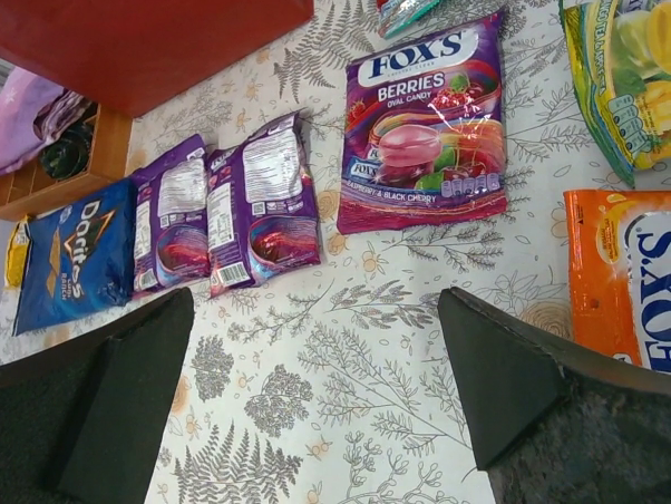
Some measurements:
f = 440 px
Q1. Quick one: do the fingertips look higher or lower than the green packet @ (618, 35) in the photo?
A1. Lower.

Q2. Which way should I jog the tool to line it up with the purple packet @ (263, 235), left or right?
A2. Left.

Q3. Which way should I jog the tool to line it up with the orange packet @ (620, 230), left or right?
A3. Right.

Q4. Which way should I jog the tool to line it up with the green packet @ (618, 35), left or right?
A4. Right.

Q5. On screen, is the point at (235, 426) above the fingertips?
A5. No.

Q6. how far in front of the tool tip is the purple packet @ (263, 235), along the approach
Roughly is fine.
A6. About 17 cm.

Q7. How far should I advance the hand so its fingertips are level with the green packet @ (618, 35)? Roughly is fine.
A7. About 17 cm.

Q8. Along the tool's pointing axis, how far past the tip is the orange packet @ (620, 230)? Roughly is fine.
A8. About 8 cm.

